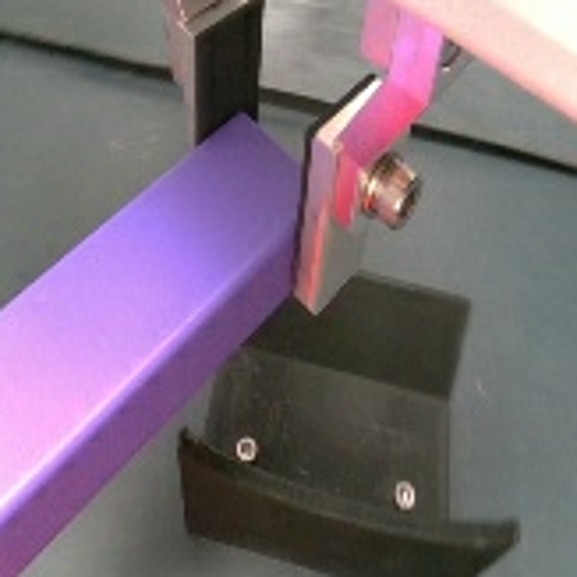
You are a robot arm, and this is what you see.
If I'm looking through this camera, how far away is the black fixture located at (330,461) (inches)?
It's roughly 10.6 inches from the lens.
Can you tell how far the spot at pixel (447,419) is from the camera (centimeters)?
The spot at pixel (447,419) sits about 28.6 centimeters away.
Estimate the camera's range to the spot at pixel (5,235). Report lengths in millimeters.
314 millimeters, roughly.
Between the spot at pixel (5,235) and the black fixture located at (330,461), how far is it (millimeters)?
Best guess: 211 millimeters.
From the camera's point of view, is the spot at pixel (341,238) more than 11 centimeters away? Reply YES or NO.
YES
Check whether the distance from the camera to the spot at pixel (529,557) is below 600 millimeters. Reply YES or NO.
YES
